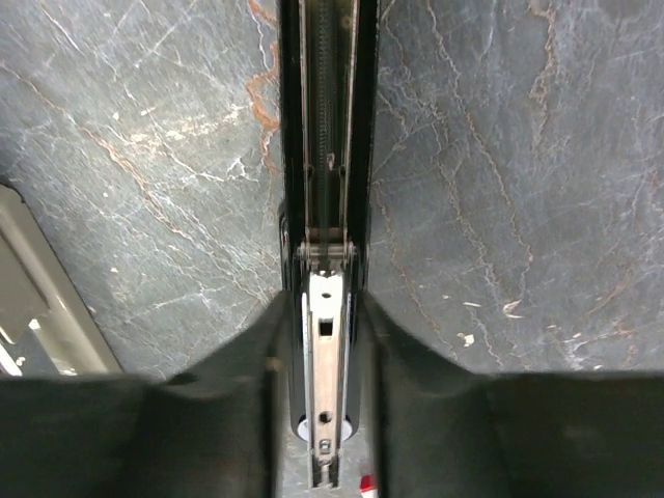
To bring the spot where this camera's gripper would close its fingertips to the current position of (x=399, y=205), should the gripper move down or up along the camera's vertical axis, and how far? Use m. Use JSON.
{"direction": "up", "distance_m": 0.034}

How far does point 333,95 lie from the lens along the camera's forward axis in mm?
94

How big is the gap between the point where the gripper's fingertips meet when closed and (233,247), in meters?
0.039

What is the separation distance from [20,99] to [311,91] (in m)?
0.092

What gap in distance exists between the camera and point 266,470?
7.6 cm

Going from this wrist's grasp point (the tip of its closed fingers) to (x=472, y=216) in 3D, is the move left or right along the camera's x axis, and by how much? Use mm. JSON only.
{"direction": "right", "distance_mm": 54}

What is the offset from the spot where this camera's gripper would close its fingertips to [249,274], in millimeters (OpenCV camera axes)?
(-30, -8, 12)

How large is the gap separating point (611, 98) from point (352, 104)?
0.289 feet

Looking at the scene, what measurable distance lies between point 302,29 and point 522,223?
0.108 m

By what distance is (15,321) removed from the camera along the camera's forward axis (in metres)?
0.142

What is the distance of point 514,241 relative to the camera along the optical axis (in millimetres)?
155

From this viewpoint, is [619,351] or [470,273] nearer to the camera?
[470,273]

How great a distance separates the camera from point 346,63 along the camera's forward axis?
0.295ft

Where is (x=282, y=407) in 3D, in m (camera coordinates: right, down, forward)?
(-0.012, 0.040, 0.103)

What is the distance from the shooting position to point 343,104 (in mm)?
94

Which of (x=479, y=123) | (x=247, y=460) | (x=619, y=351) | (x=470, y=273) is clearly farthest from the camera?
(x=619, y=351)

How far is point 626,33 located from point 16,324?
0.216 metres

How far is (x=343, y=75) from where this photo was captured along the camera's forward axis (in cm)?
9.1

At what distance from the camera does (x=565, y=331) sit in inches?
7.37

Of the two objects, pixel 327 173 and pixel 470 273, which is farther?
pixel 470 273

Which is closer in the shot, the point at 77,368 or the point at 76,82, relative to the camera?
the point at 76,82

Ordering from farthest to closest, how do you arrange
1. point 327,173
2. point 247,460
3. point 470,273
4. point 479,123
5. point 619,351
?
point 619,351, point 470,273, point 479,123, point 327,173, point 247,460

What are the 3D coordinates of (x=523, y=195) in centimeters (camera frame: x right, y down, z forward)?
(6.9, -1.9, 14.4)

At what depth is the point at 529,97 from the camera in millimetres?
123

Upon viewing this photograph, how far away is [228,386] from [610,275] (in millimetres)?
167

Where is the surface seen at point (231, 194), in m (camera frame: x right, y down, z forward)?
(-0.034, -0.019, 0.140)

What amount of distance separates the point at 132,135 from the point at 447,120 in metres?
0.099
